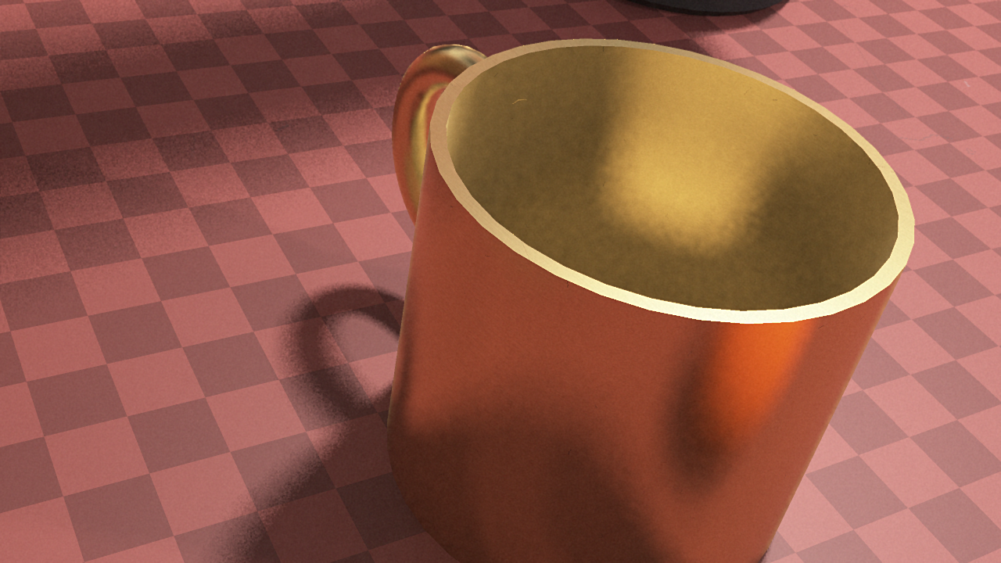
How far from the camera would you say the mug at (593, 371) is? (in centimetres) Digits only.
19.5
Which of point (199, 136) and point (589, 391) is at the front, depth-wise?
point (589, 391)
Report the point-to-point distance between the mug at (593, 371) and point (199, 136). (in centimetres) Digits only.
18.7
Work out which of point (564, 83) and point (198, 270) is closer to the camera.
point (564, 83)
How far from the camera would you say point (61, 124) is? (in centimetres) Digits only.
33.4
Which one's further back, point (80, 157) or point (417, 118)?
point (80, 157)
